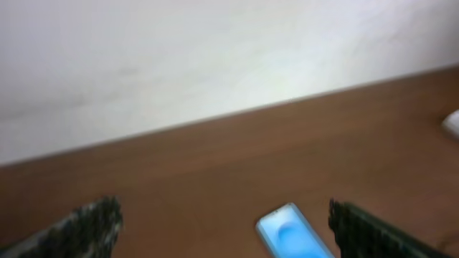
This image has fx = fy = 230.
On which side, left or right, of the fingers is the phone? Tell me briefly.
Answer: I'm going with right.
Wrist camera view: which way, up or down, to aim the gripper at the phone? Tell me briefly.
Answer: Camera frame says down.
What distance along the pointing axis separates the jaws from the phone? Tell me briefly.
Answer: Approx. 18.6 centimetres.
